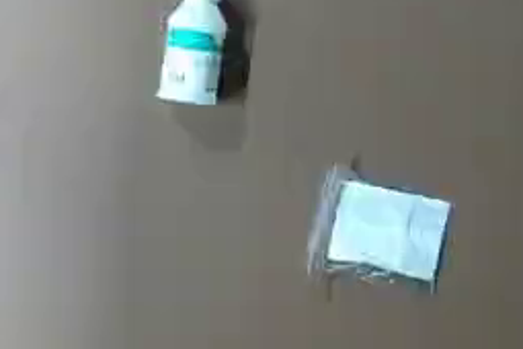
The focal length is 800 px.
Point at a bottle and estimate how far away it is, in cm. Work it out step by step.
Position in the image: (197, 27)
Endpoints: (167, 34), (224, 41)
Span in pixels = √((224 - 167)² + (41 - 34)²) = 57 px
True span ≈ 4.3 cm
Distance from the camera = focal length × true span / span in pixels = 800 × 4.3 / 57 = 60.4 cm
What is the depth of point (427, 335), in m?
0.650
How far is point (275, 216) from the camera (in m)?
0.648
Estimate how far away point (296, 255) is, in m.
0.650
